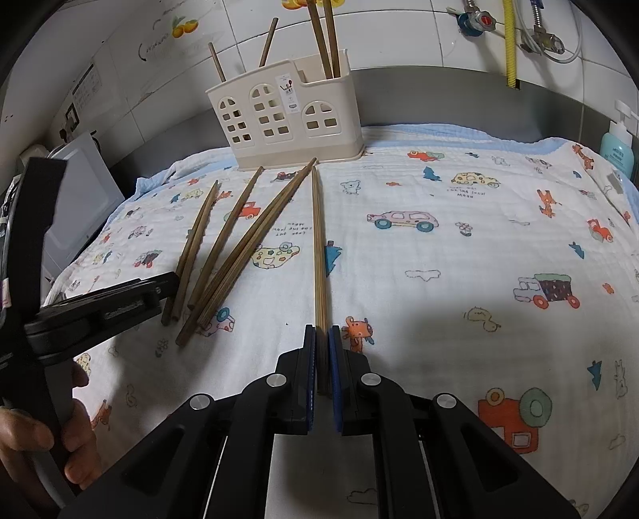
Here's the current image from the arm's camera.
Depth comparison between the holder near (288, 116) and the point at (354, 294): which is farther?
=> holder near (288, 116)
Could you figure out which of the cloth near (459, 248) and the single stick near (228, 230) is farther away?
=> single stick
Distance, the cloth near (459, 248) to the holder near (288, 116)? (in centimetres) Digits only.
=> 24.1
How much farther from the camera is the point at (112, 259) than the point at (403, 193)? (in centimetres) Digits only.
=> 7.0
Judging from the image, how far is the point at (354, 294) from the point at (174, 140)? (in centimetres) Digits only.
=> 51.4
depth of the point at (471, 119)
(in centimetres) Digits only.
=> 28.5
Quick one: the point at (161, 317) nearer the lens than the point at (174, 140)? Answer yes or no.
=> Yes.
